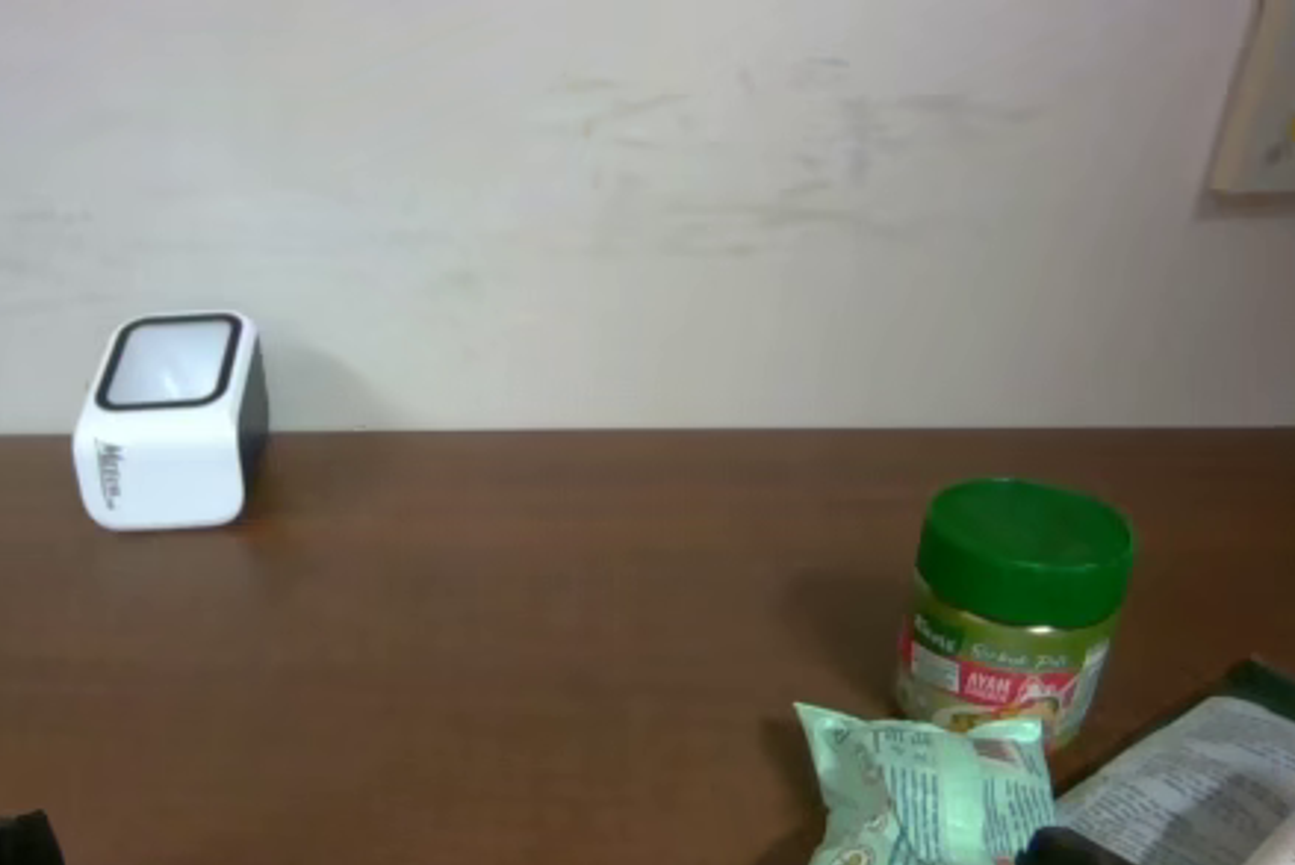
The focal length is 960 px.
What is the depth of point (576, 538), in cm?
50.1
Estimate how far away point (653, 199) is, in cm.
55.0
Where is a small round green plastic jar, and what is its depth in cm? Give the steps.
Pixel: (1028, 547)
Edge pixels: (989, 719), (1041, 486)
Size in the image = sqrt((1041 - 989)**2 + (719 - 486)**2) = 239 px
True size ~ 8.5 cm
Depth = focal length * true size / size in the image = 960 * 8.5 / 239 = 34.1 cm
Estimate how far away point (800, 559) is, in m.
0.47
